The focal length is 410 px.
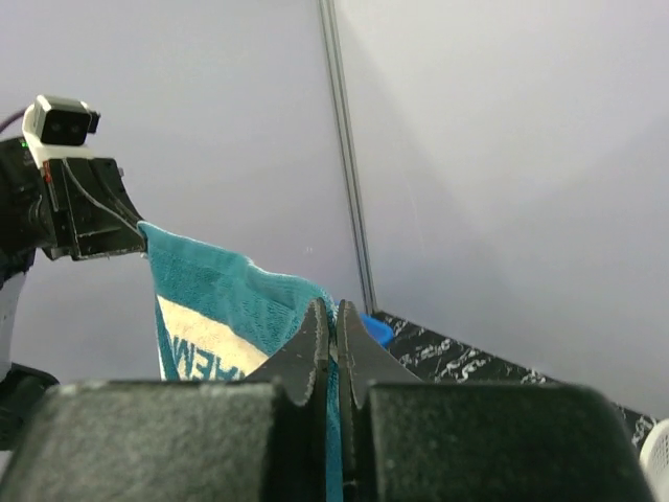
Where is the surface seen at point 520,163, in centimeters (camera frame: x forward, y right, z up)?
(79.1, 35.2, 17.8)

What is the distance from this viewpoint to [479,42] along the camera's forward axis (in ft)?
2.507

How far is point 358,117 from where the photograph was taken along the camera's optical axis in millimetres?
1075

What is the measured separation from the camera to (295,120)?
1030 millimetres

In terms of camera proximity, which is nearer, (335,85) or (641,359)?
(641,359)

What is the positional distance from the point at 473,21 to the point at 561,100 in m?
0.226

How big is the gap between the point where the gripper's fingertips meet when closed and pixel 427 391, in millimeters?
116

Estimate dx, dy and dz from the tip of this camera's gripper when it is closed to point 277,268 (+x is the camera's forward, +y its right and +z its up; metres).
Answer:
(0.940, -0.160, -0.014)

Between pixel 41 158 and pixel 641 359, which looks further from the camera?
pixel 641 359

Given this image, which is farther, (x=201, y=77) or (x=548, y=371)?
(x=548, y=371)

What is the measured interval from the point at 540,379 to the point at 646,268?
35.3cm

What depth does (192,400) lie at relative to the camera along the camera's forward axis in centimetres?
3.3

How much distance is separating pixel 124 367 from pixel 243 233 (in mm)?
396

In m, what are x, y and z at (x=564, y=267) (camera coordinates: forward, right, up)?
(0.804, 0.448, -0.023)

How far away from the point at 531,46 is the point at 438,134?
0.253 m

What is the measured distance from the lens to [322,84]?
1055 millimetres

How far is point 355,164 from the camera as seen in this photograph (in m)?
1.144

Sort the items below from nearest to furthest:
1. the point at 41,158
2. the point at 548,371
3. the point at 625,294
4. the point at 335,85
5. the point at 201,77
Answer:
the point at 41,158 → the point at 625,294 → the point at 201,77 → the point at 548,371 → the point at 335,85

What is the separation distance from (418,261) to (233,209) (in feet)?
1.644

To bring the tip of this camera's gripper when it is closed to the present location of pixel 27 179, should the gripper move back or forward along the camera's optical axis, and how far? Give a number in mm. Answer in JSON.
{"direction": "forward", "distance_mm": 274}

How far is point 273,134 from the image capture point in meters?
1.000

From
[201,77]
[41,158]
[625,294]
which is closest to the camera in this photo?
[41,158]

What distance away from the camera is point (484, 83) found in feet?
2.576

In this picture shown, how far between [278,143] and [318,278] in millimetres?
394

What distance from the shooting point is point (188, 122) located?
87.1 centimetres

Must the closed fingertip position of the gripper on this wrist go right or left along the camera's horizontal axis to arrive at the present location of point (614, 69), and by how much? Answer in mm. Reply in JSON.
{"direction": "right", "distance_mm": 427}

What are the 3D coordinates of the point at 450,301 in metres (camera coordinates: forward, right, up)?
(1.076, 0.293, -0.121)
